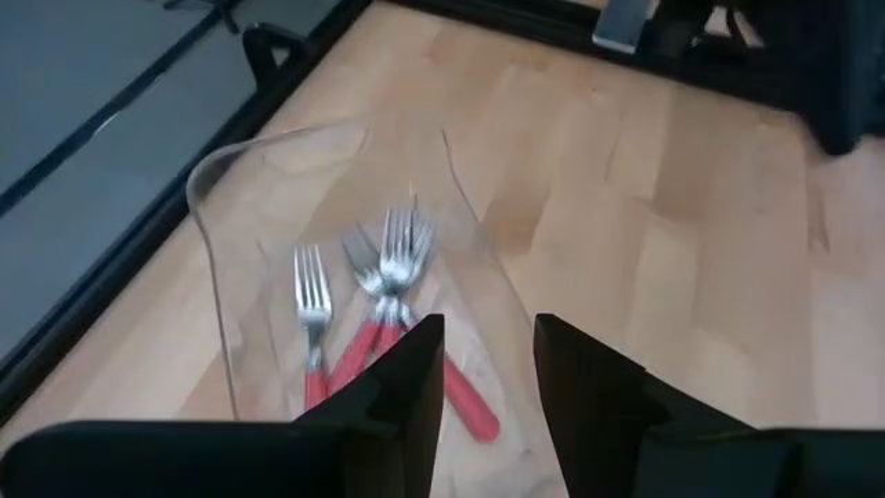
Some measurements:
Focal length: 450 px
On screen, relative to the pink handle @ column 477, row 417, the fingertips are higher.
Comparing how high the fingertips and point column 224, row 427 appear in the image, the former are higher.
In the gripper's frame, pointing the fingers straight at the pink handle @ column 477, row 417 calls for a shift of 1.1 cm right and 15.4 cm down.
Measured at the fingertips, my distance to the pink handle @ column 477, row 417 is 21.7 cm.
